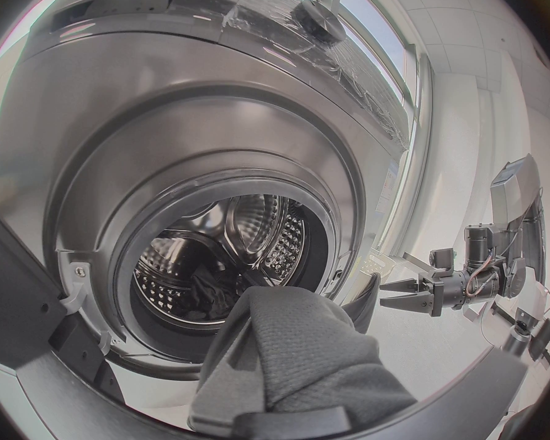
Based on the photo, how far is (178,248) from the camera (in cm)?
40.5

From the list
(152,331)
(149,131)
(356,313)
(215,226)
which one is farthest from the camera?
(356,313)

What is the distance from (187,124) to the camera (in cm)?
9.7

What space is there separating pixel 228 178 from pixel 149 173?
0.062 m

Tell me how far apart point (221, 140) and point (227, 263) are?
0.436 m

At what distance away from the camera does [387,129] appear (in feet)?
0.668

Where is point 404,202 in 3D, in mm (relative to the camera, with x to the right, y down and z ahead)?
(1569, -216, 1619)

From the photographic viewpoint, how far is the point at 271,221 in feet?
1.823

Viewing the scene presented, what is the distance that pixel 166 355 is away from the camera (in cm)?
15.6

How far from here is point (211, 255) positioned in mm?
450

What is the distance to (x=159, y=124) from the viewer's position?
8.6 cm

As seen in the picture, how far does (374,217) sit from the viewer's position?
0.289m

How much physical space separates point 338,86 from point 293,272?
1.099ft

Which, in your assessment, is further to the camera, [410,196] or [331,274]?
[410,196]

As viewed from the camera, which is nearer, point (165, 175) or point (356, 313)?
point (165, 175)

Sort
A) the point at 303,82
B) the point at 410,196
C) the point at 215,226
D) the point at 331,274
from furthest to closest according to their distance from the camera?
the point at 410,196, the point at 215,226, the point at 331,274, the point at 303,82

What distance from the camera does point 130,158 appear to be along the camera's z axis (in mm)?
84

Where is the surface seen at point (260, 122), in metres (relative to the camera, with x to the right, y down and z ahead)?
(-0.012, -0.084, 0.125)

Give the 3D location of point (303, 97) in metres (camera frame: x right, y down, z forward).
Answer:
(0.027, -0.114, 0.126)

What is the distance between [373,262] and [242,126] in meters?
1.023

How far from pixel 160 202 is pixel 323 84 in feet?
0.606

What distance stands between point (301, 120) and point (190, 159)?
108 millimetres

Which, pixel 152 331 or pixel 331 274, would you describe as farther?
pixel 331 274
